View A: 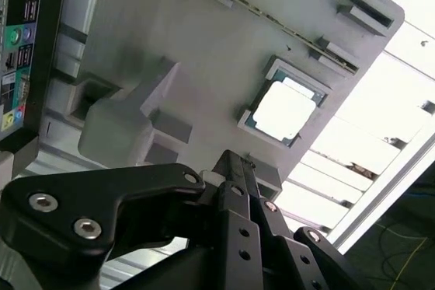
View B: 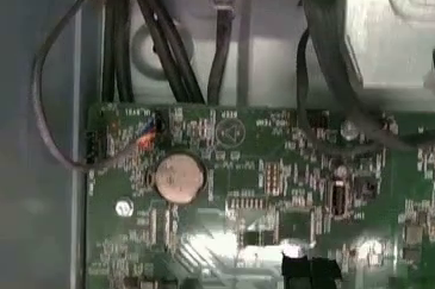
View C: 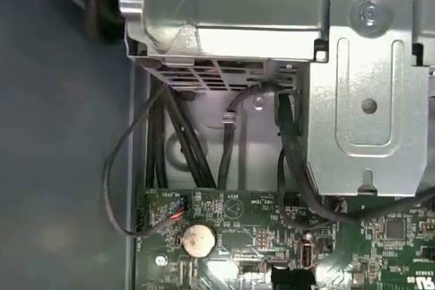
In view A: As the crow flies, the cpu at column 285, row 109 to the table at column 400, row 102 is 109mm.
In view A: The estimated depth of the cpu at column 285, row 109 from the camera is 258mm.
